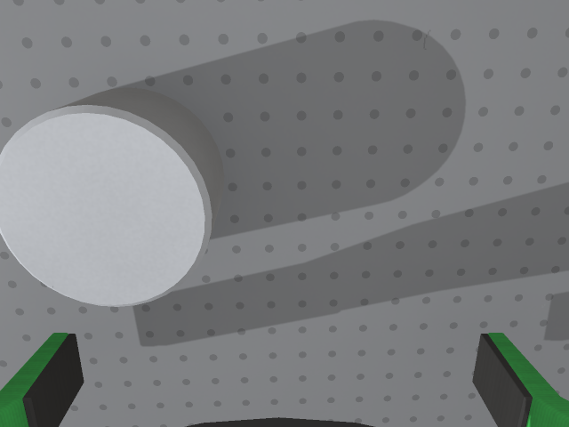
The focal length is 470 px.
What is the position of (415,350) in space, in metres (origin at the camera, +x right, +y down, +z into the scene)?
(0.036, 0.038, 0.129)

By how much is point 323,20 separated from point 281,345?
0.270ft

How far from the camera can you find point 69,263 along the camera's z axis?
0.09m

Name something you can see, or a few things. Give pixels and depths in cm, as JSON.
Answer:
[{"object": "cylinder", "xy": [111, 197], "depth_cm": 8.3}]

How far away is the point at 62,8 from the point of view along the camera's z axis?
95mm

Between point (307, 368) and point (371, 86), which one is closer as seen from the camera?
point (371, 86)

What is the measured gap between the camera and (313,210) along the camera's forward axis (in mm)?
113

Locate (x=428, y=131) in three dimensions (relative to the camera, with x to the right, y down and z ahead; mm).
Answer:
(33, -19, 107)

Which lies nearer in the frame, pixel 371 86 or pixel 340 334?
pixel 371 86

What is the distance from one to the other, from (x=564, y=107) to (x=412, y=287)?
55 millimetres

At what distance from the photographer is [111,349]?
0.416ft

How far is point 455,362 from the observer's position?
13.1 centimetres

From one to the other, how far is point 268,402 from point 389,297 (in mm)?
47

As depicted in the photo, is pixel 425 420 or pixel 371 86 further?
pixel 425 420

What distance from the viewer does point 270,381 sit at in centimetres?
13.2

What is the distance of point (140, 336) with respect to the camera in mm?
126

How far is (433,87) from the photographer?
103 millimetres

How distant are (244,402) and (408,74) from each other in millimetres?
98
